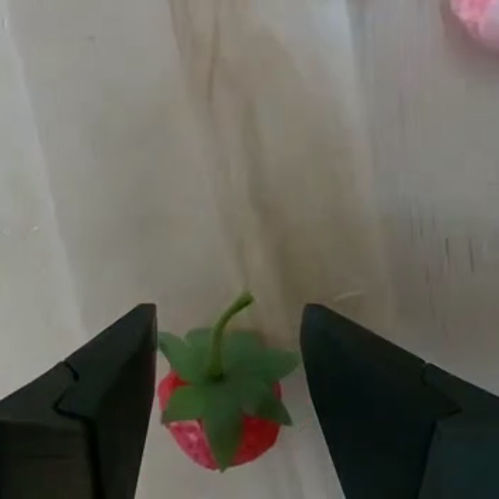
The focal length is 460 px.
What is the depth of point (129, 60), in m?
0.126
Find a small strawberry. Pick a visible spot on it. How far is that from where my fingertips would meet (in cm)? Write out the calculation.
Where the fingertips would meet: pixel (238, 328), depth ≈ 11.0 cm
Small strawberry: pixel (226, 414), depth ≈ 11.6 cm
Ahead = object depth - fingertip depth = 11.6 - 11.0 = 0.6 cm
Right of the fingertips ≈ -0.3 cm
Down from the fingertips ≈ 2.3 cm
Total distance = sqrt(ahead^2 + right^2 + down^2) = sqrt(0.6^2 + (-0.3)^2 + 2.3^2) = 2.4 cm
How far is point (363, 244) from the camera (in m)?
0.121
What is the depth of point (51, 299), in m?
0.144
